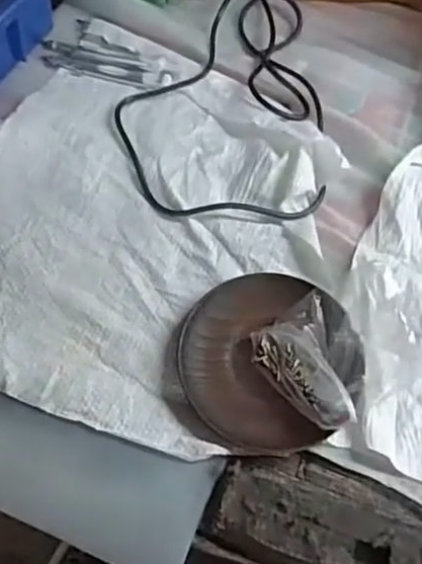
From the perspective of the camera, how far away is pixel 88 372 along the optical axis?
0.399m

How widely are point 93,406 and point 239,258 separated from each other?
0.468ft

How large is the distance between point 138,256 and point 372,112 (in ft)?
0.781

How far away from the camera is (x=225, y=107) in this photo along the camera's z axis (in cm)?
48.7

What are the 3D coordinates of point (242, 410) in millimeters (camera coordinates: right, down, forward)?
(20, 80, 386)

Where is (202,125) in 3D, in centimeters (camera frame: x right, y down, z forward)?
(-0.7, -12.8, 48.0)

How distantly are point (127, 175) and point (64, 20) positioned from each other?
18.1cm

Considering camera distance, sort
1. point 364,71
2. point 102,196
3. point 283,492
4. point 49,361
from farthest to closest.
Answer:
point 364,71 → point 102,196 → point 49,361 → point 283,492

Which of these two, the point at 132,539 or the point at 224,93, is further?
the point at 224,93

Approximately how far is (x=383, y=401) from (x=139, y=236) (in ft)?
0.667

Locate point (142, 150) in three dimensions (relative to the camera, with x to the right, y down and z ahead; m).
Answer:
(-0.054, -0.104, 0.465)

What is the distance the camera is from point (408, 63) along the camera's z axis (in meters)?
0.526

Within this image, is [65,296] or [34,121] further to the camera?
[34,121]

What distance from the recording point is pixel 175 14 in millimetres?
520

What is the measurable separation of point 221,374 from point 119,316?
8.1 centimetres

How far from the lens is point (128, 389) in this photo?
0.395 metres

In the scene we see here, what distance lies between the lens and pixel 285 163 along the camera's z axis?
45.1cm

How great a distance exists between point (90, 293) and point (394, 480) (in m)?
0.231

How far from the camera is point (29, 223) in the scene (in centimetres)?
44.2

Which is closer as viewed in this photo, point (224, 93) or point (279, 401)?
point (279, 401)

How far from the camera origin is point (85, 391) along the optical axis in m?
0.392

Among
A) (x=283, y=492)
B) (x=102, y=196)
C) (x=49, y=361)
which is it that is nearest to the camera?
(x=283, y=492)

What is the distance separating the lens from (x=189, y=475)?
0.374 m
